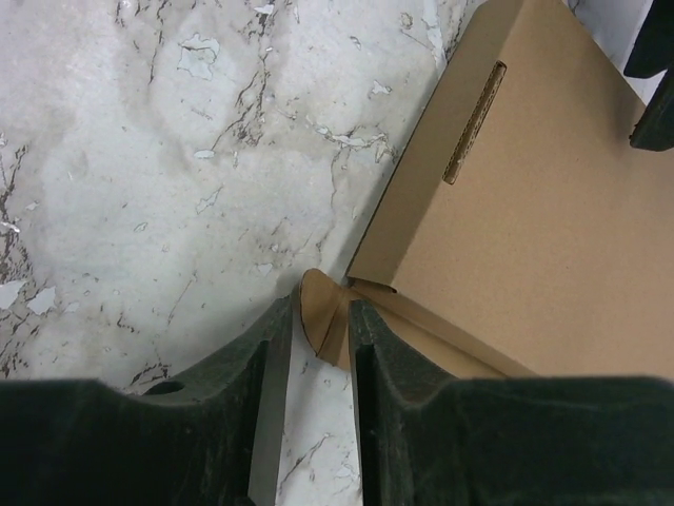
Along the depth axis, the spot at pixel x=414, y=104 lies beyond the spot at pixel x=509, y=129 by 0.9 inches.
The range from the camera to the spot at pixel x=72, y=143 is 4.9 inches.
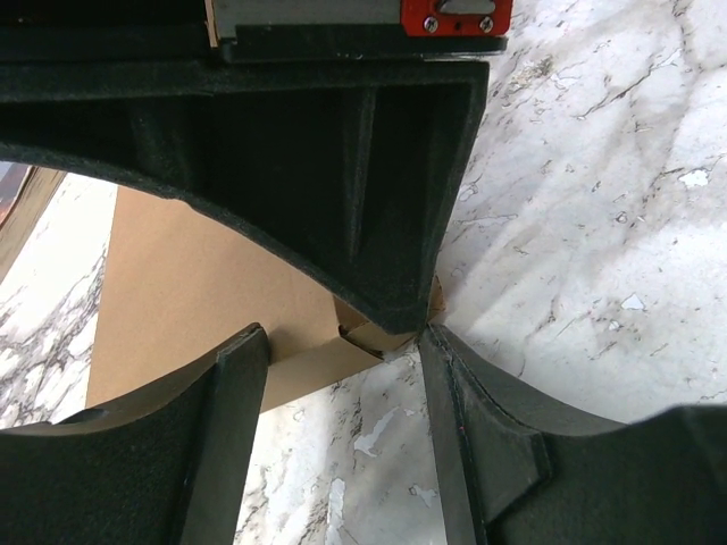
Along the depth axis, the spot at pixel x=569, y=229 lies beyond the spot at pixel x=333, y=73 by 2.8 inches.
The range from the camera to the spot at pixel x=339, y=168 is 3.9 inches.
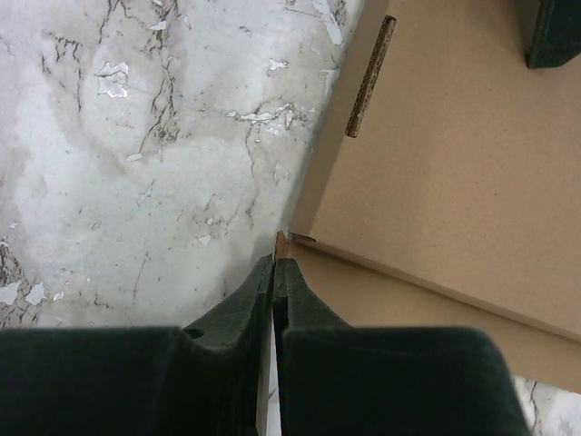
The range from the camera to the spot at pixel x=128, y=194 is 5.8 inches.
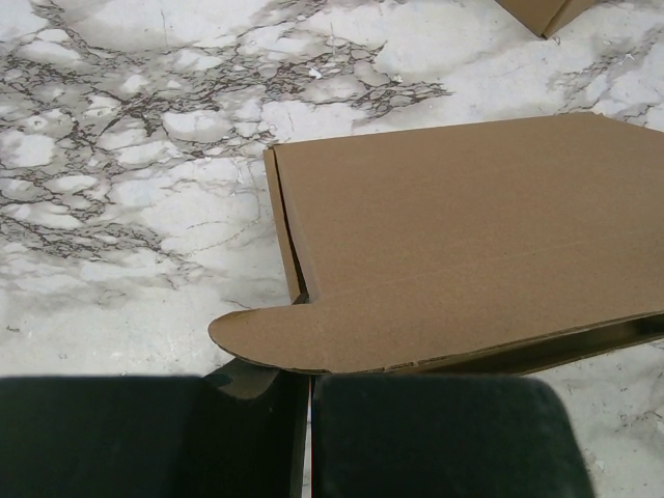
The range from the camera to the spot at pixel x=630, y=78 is 11.6 inches.
